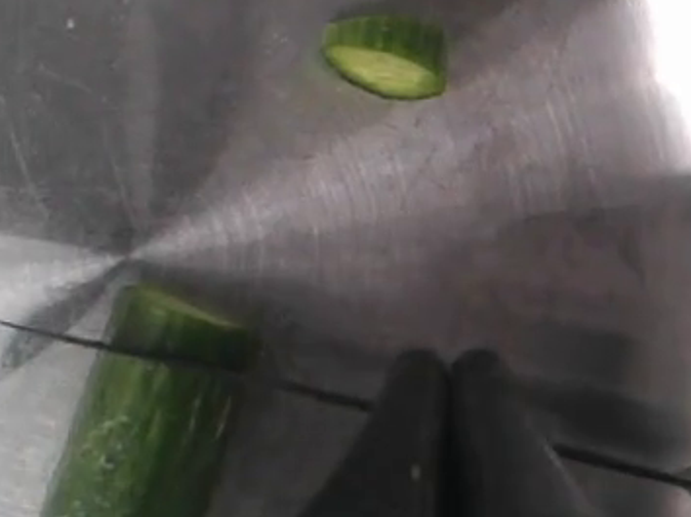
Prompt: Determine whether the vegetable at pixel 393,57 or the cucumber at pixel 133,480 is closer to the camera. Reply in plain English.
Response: The cucumber, I think.

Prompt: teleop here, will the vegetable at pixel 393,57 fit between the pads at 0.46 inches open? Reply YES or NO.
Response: NO

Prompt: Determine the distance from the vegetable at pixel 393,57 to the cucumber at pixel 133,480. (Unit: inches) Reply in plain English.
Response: approx 3.2 inches

